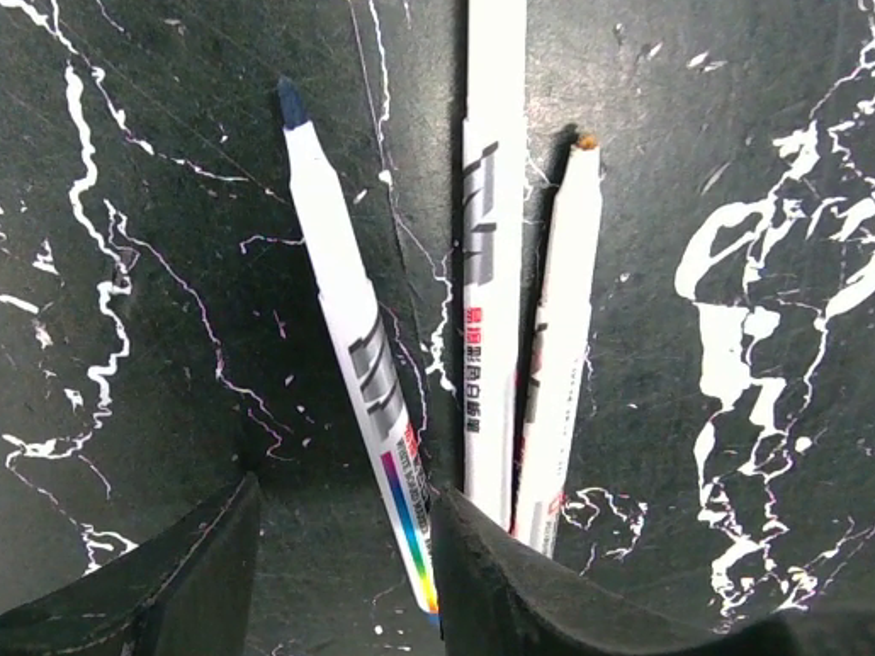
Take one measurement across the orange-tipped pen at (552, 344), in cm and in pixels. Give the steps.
True span ≈ 1.0 cm
Endpoints: (532, 342), (586, 348)
Apparent span = √((586 − 532)² + (348 − 342)²) = 54 px
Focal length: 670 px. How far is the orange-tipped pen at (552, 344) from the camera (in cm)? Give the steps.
Distance = focal length × true span / apparent span = 670 × 1.0 / 54 = 12.4 cm
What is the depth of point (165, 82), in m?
0.102
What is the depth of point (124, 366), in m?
0.130
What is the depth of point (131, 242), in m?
0.116
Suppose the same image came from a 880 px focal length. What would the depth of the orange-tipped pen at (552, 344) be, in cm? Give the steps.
Distance = focal length × true span / apparent span = 880 × 1.0 / 54 = 16.3 cm
